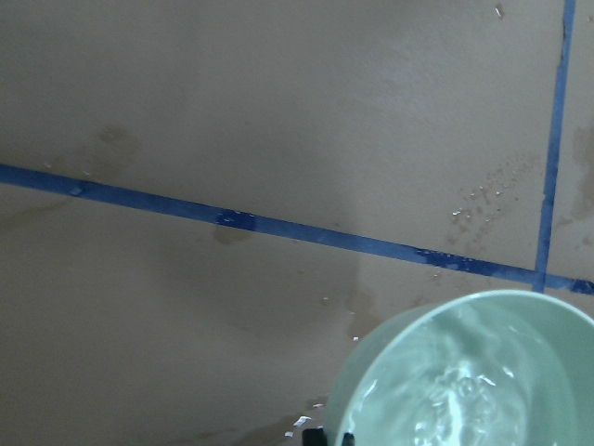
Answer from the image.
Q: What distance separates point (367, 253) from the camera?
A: 29.2 centimetres.
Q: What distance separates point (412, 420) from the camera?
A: 20.3 centimetres.
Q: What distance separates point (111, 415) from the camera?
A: 25.2 centimetres.
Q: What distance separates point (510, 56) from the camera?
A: 32.6 centimetres.
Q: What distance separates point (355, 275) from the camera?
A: 29.0 centimetres.
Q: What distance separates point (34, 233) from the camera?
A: 24.5 centimetres.
